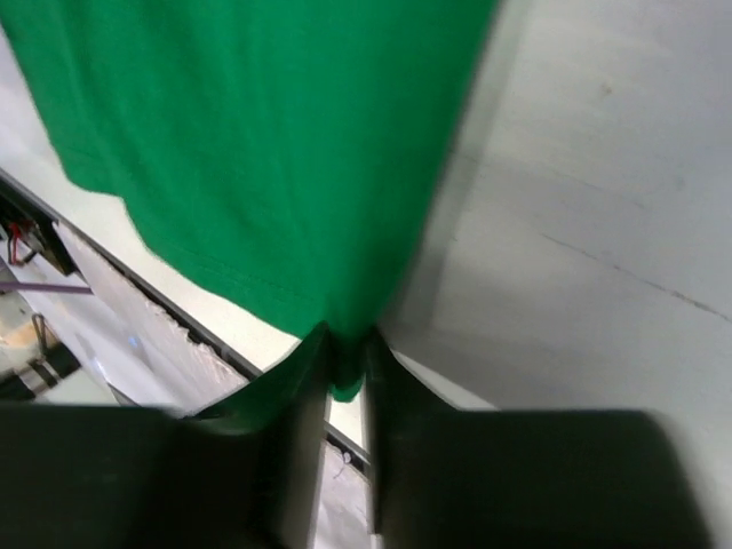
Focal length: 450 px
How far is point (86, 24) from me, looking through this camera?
It's 0.145 m away.
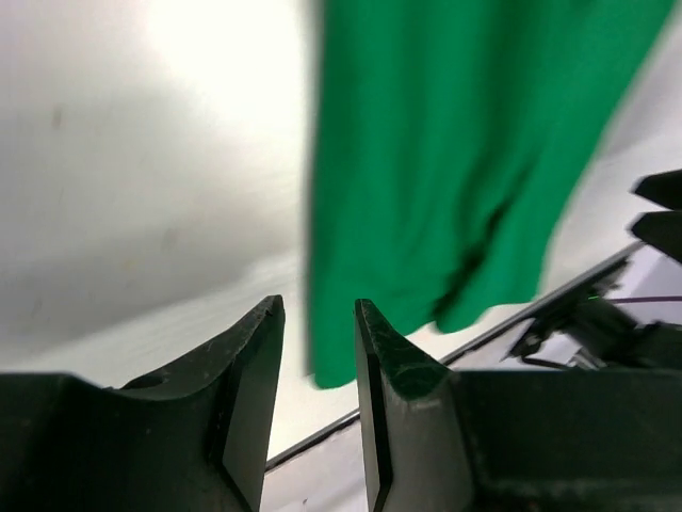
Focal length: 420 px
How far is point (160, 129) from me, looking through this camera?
It's 0.105 m away.
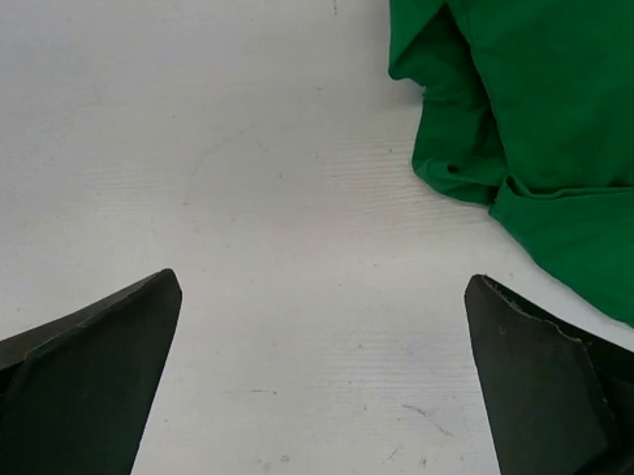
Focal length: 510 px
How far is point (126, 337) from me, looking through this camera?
It's 0.118 m away.
